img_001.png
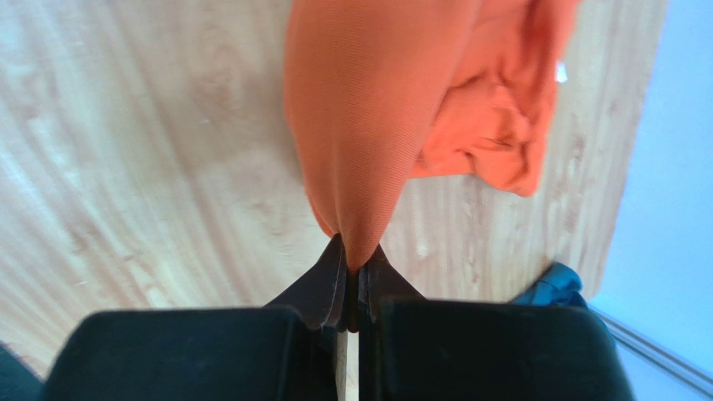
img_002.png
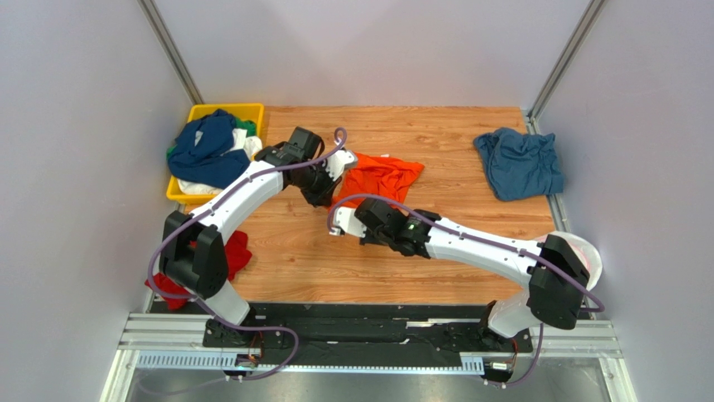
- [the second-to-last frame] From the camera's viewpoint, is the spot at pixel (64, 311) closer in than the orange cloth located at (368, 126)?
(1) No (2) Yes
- (1)
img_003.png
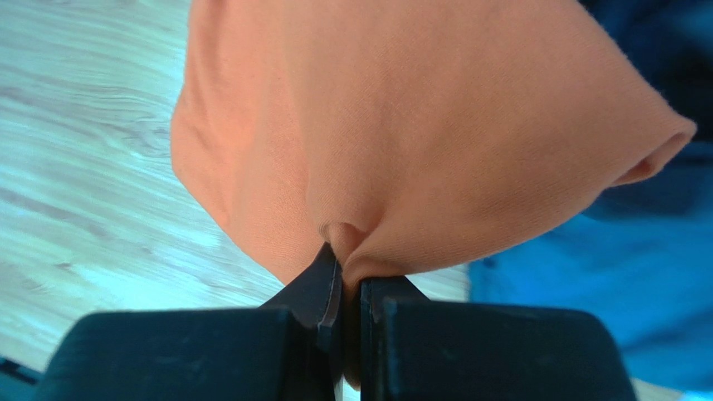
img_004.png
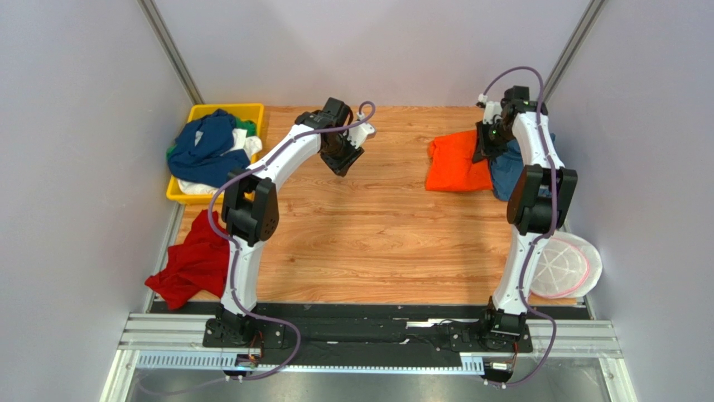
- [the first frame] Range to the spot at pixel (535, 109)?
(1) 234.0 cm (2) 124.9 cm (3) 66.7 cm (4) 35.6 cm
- (4)
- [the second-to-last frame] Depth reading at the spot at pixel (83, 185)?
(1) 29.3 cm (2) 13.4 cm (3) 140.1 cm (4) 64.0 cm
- (1)
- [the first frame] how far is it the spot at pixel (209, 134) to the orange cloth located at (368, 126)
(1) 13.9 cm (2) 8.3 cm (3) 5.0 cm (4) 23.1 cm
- (1)
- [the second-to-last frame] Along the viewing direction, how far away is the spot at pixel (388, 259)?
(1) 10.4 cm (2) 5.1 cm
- (1)
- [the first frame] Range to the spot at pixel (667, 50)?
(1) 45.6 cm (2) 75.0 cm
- (1)
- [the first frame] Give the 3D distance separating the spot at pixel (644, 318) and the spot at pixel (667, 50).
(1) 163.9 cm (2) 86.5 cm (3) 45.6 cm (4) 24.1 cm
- (3)
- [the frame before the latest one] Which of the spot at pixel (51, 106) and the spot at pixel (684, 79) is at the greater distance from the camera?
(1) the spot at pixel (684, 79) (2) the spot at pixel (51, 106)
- (2)
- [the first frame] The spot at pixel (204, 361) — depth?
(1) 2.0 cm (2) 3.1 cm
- (2)
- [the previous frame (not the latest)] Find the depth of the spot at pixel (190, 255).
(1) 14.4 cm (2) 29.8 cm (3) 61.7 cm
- (2)
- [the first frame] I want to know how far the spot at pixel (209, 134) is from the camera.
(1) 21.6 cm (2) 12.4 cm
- (1)
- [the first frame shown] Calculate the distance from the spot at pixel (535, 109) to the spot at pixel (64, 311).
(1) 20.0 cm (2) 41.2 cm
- (2)
